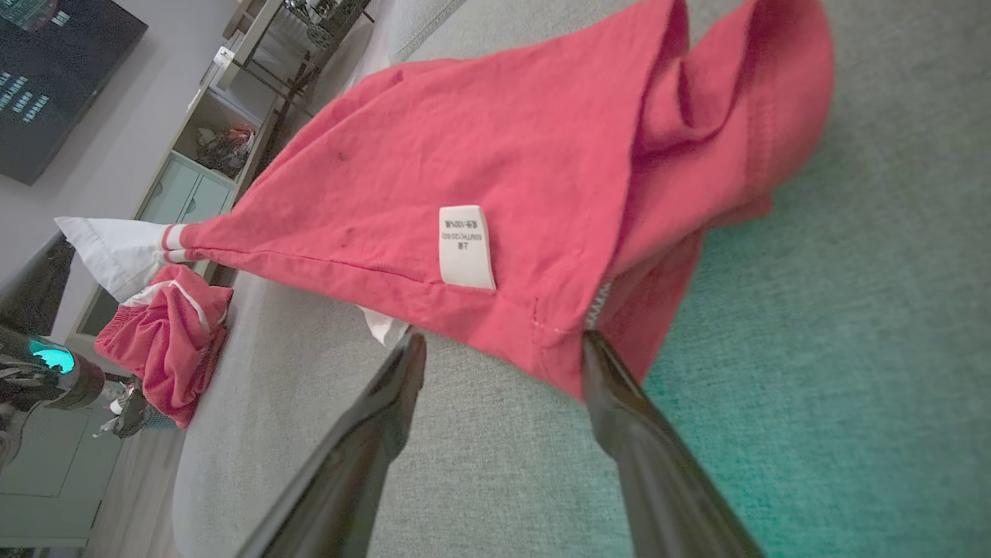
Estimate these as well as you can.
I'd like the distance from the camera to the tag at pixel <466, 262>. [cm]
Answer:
15.0 cm
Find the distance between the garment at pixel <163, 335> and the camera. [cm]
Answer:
40.2 cm
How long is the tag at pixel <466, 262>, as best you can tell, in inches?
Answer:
1.2 in
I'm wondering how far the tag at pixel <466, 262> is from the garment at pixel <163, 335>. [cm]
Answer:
43.1 cm
